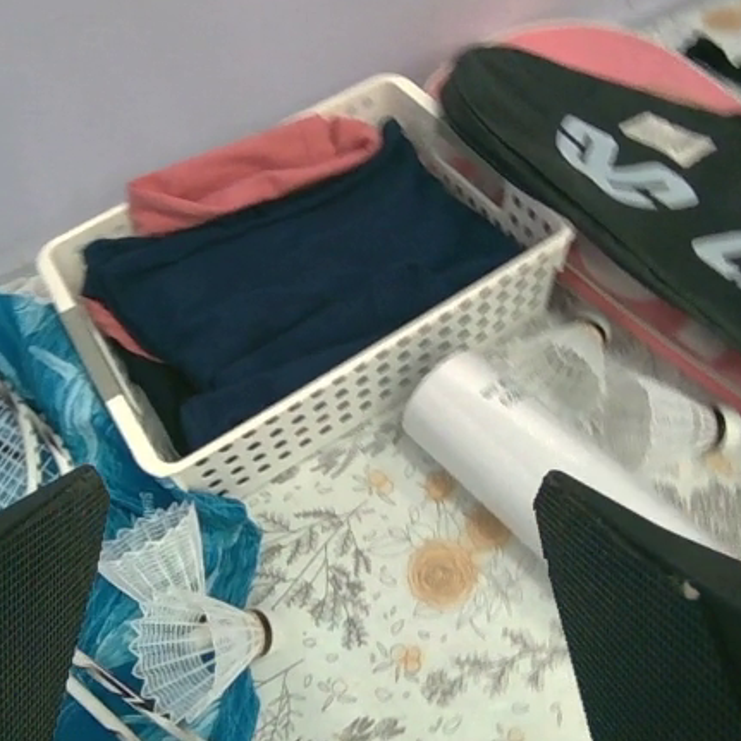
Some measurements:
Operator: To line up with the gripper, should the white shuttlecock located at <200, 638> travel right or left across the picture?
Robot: right
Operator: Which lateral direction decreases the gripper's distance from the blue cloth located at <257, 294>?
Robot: left
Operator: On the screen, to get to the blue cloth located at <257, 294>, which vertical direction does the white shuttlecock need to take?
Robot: up
